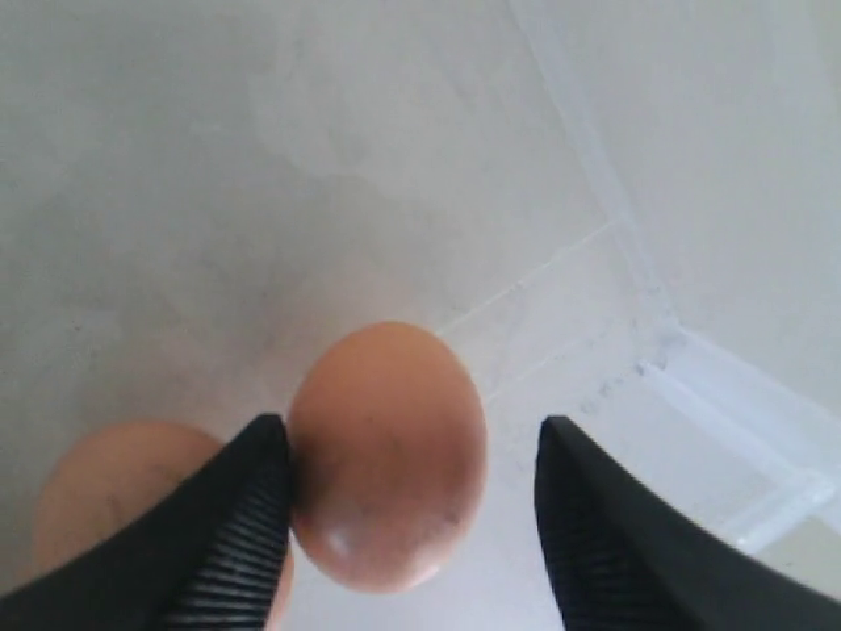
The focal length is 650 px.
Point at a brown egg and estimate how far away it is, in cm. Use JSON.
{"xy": [386, 421], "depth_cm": 11.7}
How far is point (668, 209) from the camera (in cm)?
18.0
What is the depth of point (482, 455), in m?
0.131
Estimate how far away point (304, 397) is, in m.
0.126
